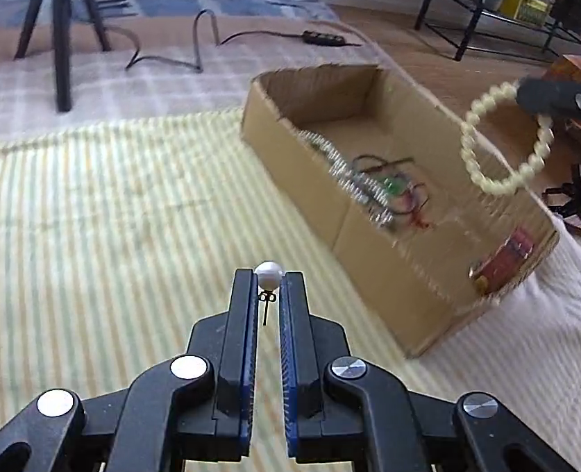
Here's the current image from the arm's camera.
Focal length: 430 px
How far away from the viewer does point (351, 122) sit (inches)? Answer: 17.4 in
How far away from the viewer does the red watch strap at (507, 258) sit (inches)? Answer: 11.2 in
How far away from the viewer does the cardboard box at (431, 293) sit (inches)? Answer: 9.5 in
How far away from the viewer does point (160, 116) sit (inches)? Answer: 15.2 in
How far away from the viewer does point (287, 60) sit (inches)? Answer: 20.8 in
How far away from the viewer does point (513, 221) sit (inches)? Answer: 14.0 in
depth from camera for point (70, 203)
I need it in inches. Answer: 11.3 in
